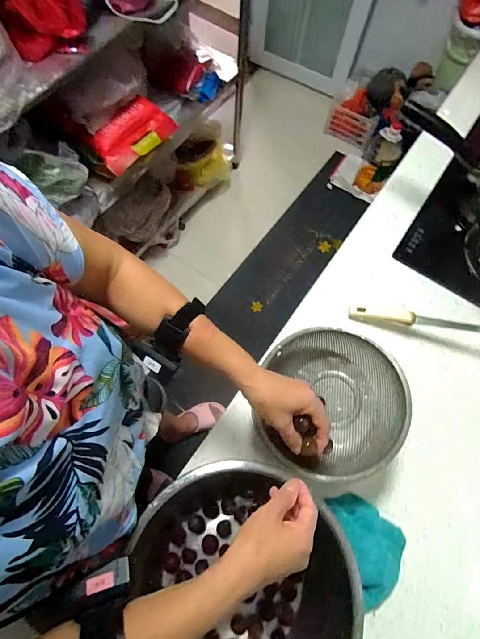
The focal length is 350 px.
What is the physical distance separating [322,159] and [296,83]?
59.5 cm

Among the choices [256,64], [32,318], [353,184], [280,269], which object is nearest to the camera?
[32,318]

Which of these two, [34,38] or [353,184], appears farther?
[353,184]

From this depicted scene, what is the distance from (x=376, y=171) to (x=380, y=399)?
1690 millimetres

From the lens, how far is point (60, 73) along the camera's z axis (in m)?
0.825

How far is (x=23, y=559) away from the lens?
25.6 cm

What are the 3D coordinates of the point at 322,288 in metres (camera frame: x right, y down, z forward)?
(0.175, -0.067, 0.754)

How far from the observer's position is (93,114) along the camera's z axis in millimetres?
996

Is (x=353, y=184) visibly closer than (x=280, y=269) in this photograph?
No

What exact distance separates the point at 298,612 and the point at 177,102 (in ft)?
4.894

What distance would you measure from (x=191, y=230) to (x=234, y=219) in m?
0.239

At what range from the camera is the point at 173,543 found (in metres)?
0.515

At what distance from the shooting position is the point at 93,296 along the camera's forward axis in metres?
0.434

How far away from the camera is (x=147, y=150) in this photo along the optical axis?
113.0cm

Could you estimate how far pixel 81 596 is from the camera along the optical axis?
0.323 meters

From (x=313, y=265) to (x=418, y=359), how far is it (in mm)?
1123

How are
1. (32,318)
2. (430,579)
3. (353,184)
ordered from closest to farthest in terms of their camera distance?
(32,318) → (430,579) → (353,184)

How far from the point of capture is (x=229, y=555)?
0.344 meters

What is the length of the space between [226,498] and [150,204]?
1245mm

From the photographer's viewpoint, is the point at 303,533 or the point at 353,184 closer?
the point at 303,533

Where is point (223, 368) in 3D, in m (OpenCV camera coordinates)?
(-0.019, 0.058, 0.417)

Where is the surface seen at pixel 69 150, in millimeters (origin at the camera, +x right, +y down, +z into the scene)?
(-466, -464, 971)

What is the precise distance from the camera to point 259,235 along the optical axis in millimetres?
1894
